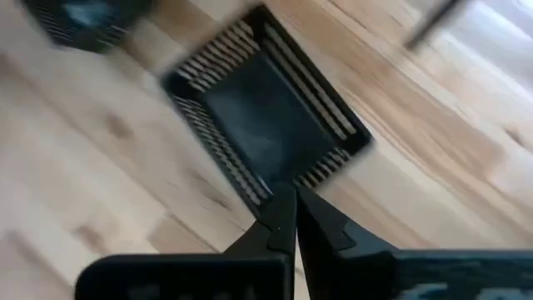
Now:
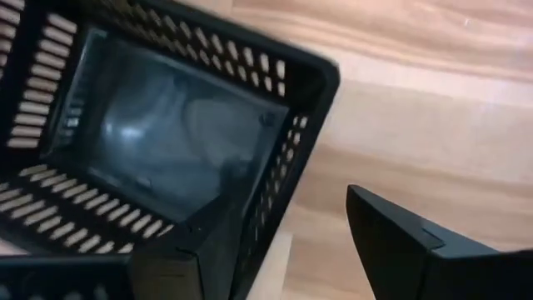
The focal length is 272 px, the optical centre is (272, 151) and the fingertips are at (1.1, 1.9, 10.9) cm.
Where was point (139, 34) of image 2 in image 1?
[289, 72]
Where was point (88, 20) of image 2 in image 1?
[264, 47]
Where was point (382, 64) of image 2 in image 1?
[393, 149]
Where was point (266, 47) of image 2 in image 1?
[346, 113]
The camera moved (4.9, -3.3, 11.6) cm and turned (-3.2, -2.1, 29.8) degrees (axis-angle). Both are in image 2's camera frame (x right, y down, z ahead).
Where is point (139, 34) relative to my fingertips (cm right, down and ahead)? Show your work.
In image 1: (289, 72)
Lens distortion: small
With the camera's turn undone = (289, 72) rotated by (3.2, 2.1, -29.8) degrees = (253, 55)
Parallax in x = 253 − 139 = 114 px
Pixels from centre = 253 − 272 = -19 px
Depth = (focal length × move right − pixels from centre × move ahead) / parallax = (272 × 4.9 − (-19) × 11.6) / 114 = (1332.8 − (-220.4)) / 114 = 1553.2 / 114 = 13.6 cm
Right of the camera = (x − centre x) × depth / focal length = (139 − 272) × 13.6 / 272 = -6.6 cm
Down from the camera = (y − centre y) × depth / focal length = (34 − 151) × 13.6 / 272 = -5.9 cm
Offset = (right, down, depth) − fingertips = (-6.6, -5.9, 13.6) − (1.1, 1.9, 10.9) = (-7.7, -7.8, 2.7) cm
If I closed now, would that point be between the fingertips? no
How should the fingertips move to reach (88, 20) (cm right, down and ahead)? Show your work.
In image 1: (264, 47)
Lens distortion: small
With the camera's turn undone = (264, 47) rotated by (3.2, 2.1, -29.8) degrees = (218, 46)
Parallax in x = 218 − 88 = 130 px
Pixels from centre = 218 − 272 = -54 px
Depth = (focal length × move right − pixels from centre × move ahead) / parallax = (272 × 4.9 − (-54) × 11.6) / 130 = (1332.8 − (-626.4)) / 130 = 1959.2 / 130 = 15.1 cm
Right of the camera ≈ -10.4 cm
Down from the camera ≈ -7.4 cm
Offset = (right, down, depth) − fingertips = (-10.4, -7.4, 15.1) − (1.1, 1.9, 10.9) = (-11.5, -9.3, 4.2) cm
If I closed now, would that point be between the fingertips? no
